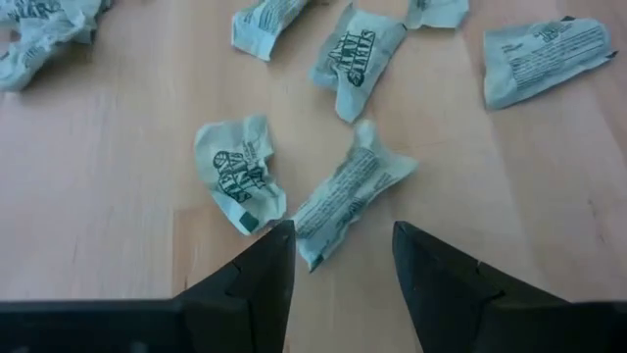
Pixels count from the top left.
Q1. how much do i slide the jaws over and up or down so they're lined up on the sachet @ (350, 189)
Answer in cm.
A1. right 0.2 and up 1.2

Q2. Report the distance the sachet @ (350, 189) lies ahead of the fingertips along the gripper's heading. Answer in cm. Leave out the unit.
A2. 1.1

